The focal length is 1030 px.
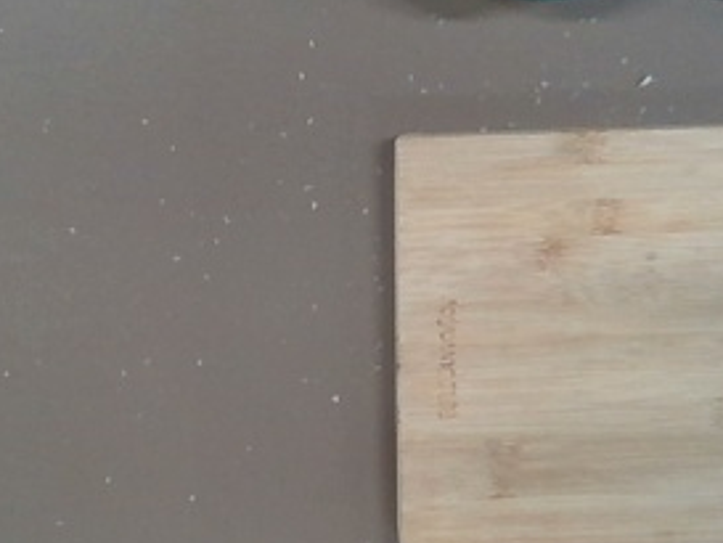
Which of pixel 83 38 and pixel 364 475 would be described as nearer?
pixel 83 38

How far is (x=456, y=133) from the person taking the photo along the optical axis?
548 millimetres

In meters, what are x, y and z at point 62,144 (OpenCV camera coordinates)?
(-0.160, -0.068, 0.538)

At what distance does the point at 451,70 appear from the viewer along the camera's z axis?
541mm

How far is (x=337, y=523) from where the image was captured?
1.959 feet

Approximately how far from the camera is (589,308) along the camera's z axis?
0.559 m

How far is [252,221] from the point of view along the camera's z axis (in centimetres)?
55.3

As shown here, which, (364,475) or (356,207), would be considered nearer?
(356,207)

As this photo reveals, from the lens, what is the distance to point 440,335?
559 mm

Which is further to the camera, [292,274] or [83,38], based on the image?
[292,274]

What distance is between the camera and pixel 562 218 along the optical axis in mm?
547

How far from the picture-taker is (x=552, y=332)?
1.841 feet

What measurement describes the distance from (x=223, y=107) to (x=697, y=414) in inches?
12.16

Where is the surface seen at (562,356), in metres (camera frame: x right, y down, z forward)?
(0.108, 0.046, 0.565)

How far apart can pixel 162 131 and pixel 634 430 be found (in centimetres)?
30.6

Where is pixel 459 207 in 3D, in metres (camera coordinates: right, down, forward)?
(0.050, -0.033, 0.543)

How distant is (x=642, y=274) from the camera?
0.556m

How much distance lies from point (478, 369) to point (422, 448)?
55 millimetres

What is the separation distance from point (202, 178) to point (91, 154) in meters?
0.061

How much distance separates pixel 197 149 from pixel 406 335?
0.492 ft
